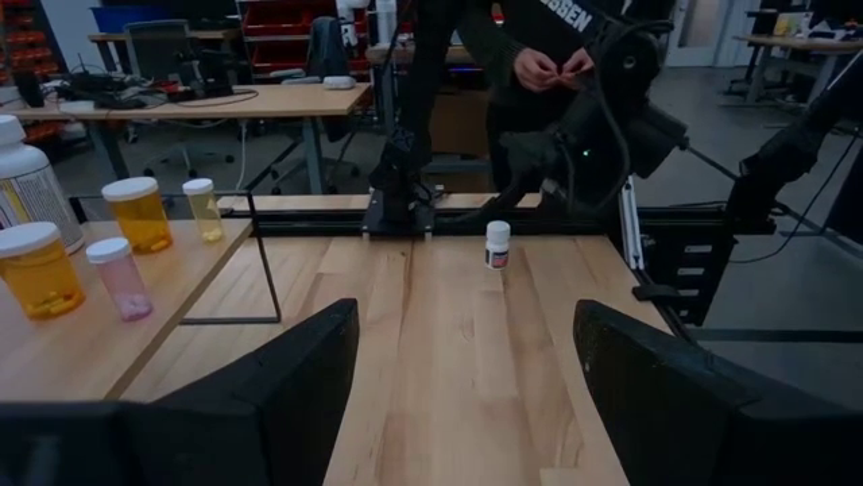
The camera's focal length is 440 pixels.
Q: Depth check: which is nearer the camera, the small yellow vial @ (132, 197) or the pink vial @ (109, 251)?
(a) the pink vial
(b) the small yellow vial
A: (a) the pink vial
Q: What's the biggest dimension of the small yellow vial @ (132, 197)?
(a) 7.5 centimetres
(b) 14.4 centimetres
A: (a) 7.5 centimetres
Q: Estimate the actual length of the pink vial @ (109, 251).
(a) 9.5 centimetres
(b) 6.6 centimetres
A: (b) 6.6 centimetres
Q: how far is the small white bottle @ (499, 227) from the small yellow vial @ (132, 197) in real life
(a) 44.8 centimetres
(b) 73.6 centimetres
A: (a) 44.8 centimetres
